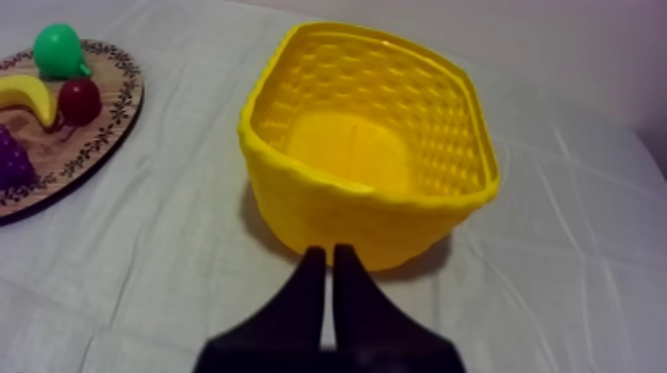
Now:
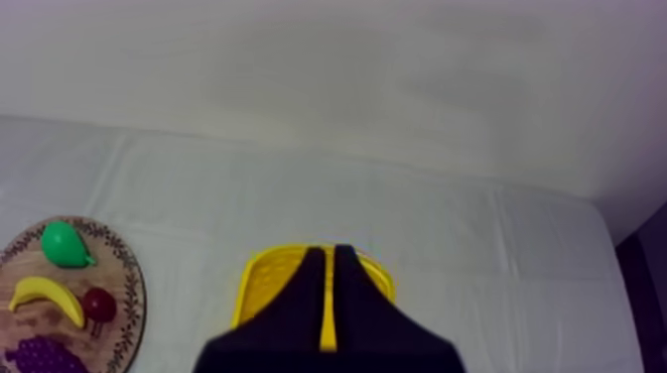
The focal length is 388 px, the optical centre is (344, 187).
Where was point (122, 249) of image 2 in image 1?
[127, 62]
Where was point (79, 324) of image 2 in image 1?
[47, 121]
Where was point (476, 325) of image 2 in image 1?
[549, 195]
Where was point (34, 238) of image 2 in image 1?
[26, 58]
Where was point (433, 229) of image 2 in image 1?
[486, 102]
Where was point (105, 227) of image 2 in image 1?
[112, 46]
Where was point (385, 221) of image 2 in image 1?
hidden
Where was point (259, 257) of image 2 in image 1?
[310, 23]
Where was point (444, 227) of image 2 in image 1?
[497, 103]
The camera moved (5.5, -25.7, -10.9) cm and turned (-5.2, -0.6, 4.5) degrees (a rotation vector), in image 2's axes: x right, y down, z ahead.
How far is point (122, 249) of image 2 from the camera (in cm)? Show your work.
Same point in image 1: (127, 62)
Lens distortion: too large to triangulate
Depth by eye ≈ 49.3 cm
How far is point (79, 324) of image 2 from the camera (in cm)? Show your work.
Same point in image 1: (47, 121)
Lens distortion: too large to triangulate
Depth by eye ≈ 40.6 cm
